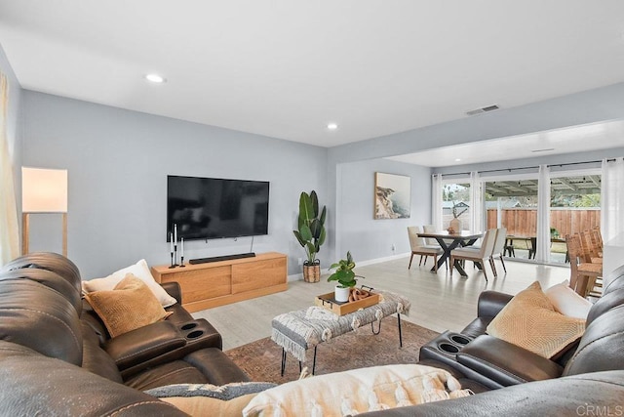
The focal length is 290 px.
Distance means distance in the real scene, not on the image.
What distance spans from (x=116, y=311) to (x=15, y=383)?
1.52m

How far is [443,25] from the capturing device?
5.77 feet

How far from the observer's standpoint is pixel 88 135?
3.12 meters

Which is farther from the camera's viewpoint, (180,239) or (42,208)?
(180,239)

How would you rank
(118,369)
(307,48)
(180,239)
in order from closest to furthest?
(118,369), (307,48), (180,239)

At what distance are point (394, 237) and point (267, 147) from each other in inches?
159

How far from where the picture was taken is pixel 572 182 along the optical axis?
241 inches

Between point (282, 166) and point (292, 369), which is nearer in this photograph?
point (292, 369)

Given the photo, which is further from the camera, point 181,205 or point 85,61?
point 181,205

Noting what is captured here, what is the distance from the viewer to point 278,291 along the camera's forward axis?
4223 mm

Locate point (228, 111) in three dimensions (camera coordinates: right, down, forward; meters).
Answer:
(-0.99, -1.15, 3.38)

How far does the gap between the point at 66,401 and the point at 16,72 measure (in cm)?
327

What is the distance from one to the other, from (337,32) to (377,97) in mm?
1193

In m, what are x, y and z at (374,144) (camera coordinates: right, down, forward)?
(1.01, -1.04, 4.59)

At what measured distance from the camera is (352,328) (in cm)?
213

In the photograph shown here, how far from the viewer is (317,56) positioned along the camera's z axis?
2.12m

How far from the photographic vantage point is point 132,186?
3402 millimetres

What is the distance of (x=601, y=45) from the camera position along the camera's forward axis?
197cm

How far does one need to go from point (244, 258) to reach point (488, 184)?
644cm

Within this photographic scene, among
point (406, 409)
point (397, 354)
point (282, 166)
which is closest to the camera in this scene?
point (406, 409)

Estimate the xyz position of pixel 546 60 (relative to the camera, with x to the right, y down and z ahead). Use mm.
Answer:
(1774, -1121, 2158)

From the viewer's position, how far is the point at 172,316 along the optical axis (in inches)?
82.6

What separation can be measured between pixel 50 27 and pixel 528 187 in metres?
8.30
